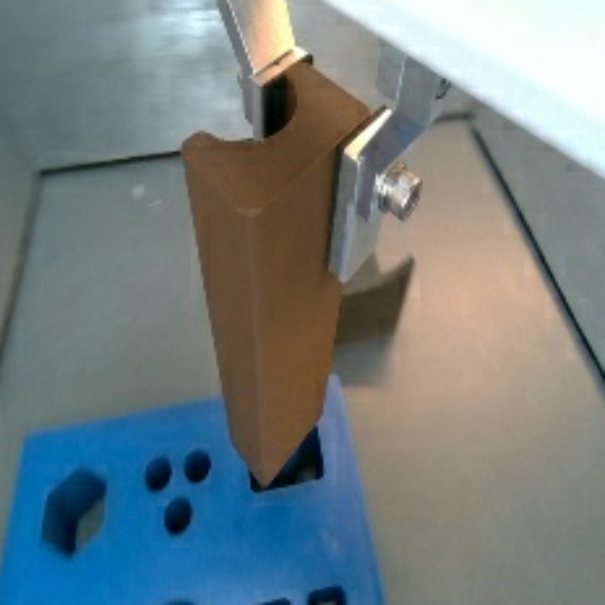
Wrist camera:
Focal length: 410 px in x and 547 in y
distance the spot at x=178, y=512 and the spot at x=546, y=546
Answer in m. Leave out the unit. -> 0.268
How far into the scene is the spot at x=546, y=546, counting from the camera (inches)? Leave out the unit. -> 12.1
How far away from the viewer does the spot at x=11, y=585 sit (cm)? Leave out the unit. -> 23.9
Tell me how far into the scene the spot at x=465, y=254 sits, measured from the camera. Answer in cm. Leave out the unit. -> 43.5
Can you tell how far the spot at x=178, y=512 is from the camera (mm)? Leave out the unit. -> 275
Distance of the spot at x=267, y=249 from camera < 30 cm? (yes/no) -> yes
